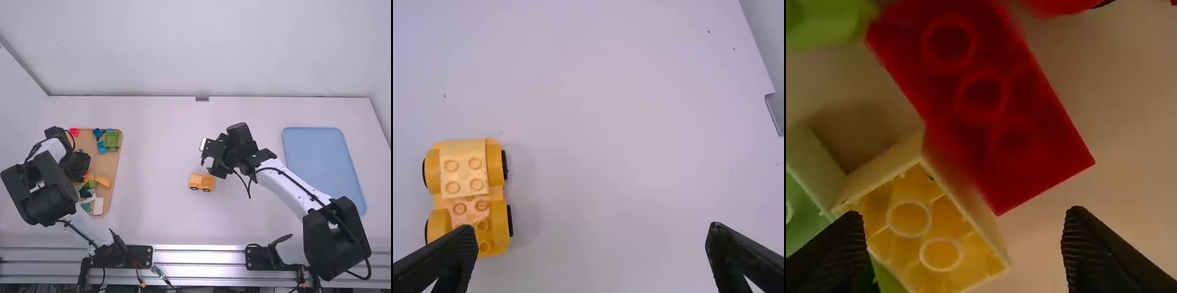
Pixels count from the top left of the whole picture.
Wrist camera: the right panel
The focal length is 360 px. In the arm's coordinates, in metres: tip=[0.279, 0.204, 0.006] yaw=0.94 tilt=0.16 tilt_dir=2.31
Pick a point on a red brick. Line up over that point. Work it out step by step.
Red brick: at (979, 91)
Where the gripper would land: (963, 205)
Offset right in the image ≈ 0.003 m
Offset up in the image ≈ 0.035 m
Image right, in the arm's axes = (cos(yaw), sin(yaw)) = (cos(0.94), sin(0.94)) = (0.590, 0.808)
Image up, in the arm's axes = (-sin(yaw), cos(yaw)) = (-0.808, 0.590)
Move = offset right × image right + offset up × image up = 0.003 × (0.590, 0.808) + 0.035 × (-0.808, 0.590) = (-0.027, 0.023) m
Goal = tip + move = (0.279, 0.204) + (-0.027, 0.023) = (0.252, 0.227) m
Length of the move = √((-0.027)² + 0.023²) = 0.035 m
Lined up to begin with (within 0.02 m)? 0.035 ≥ 0.02, so no
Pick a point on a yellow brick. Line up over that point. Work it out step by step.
Yellow brick: at (926, 228)
Where the gripper would land: (963, 205)
Offset right in the image ≈ -0.012 m
Offset up in the image ≈ -0.009 m
Image right, in the arm's axes = (cos(yaw), sin(yaw)) = (cos(0.94), sin(0.94)) = (0.590, 0.808)
Image up, in the arm's axes = (-sin(yaw), cos(yaw)) = (-0.808, 0.590)
Move = offset right × image right + offset up × image up = -0.012 × (0.590, 0.808) + (-0.009) × (-0.808, 0.590) = (0.000, -0.015) m
Goal = tip + move = (0.279, 0.204) + (0.000, -0.015) = (0.279, 0.189) m
Length of the move = √(0.000² + (-0.015)²) = 0.015 m
Lined up to begin with (within 0.02 m)? 0.015 < 0.02, so yes
